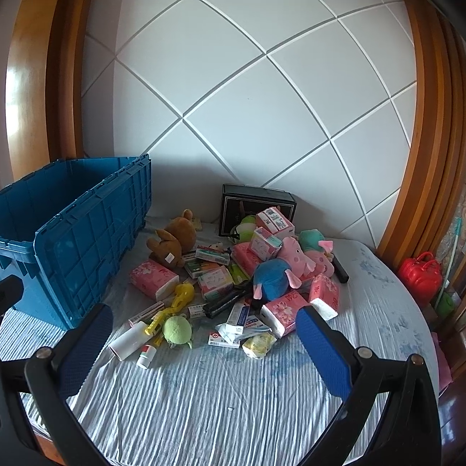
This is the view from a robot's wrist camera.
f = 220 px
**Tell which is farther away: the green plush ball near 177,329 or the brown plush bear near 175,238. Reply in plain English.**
Between the green plush ball near 177,329 and the brown plush bear near 175,238, the more distant from the lens is the brown plush bear.

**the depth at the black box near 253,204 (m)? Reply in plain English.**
In this image, the depth of the black box near 253,204 is roughly 0.764 metres.

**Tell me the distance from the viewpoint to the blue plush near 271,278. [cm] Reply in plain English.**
Along the camera's viewing axis, the blue plush near 271,278 is 51.6 centimetres out.

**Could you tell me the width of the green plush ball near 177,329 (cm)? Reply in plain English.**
To fit around the green plush ball near 177,329, the fingers should spread 6.4 centimetres.

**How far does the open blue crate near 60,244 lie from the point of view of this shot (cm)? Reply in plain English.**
The distance between the lens and the open blue crate near 60,244 is 29.8 centimetres.

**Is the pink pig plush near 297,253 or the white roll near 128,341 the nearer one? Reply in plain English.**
Looking at the pink pig plush near 297,253 and the white roll near 128,341, what sits nearer the lens is the white roll.

